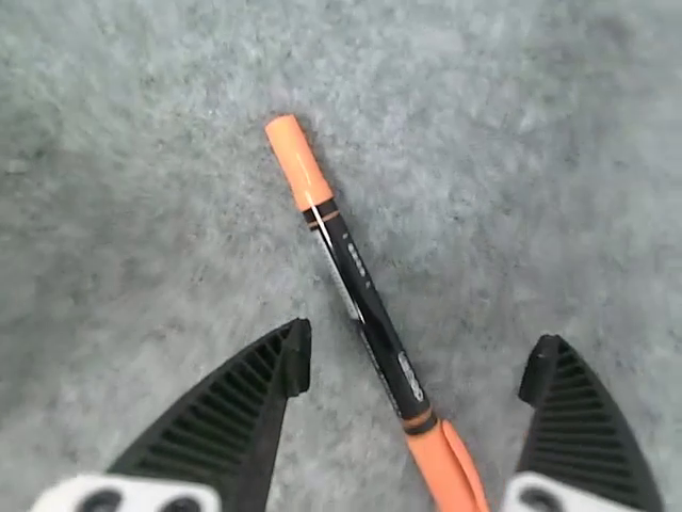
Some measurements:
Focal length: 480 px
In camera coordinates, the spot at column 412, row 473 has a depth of 15 centimeters.
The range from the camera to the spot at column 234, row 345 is 15 centimeters.
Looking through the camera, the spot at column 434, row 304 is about 15 centimeters away.
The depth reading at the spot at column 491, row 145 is 15 centimeters.
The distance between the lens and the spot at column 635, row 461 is 8 centimeters.
